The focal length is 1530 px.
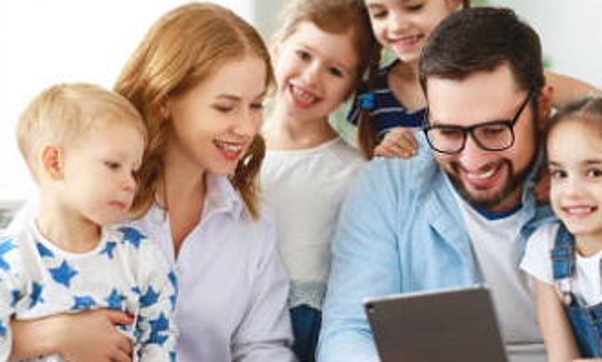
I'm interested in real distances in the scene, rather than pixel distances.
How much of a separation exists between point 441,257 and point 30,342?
2.23ft

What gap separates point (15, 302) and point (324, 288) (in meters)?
0.63

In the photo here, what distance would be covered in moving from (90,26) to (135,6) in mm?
166

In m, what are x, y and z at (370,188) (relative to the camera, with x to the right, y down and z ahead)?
(0.12, 0.01, 2.62)

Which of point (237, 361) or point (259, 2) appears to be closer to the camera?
point (237, 361)

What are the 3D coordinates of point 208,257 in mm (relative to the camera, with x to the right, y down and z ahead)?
(-158, 130, 2612)

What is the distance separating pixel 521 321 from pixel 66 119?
79 centimetres

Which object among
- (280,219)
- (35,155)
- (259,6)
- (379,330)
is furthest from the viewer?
(259,6)

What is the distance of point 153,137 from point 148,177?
0.25ft

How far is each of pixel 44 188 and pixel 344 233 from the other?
0.53 m

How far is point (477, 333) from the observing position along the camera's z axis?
1914mm

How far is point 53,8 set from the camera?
5.16m

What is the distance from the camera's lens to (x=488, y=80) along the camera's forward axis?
236 cm

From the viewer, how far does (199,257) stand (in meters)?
2.61

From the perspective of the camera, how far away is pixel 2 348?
2.28 metres

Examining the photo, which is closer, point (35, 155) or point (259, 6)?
point (35, 155)

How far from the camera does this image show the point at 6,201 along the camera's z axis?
4.70m

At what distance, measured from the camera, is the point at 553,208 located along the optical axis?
2.32 meters

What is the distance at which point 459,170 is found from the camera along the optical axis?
8.13ft

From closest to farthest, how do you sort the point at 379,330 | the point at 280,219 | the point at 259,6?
the point at 379,330 < the point at 280,219 < the point at 259,6

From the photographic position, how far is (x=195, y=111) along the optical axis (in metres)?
2.52

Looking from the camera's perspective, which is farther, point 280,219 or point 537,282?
point 280,219

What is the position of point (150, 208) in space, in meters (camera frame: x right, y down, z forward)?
(-0.25, 0.05, 2.58)
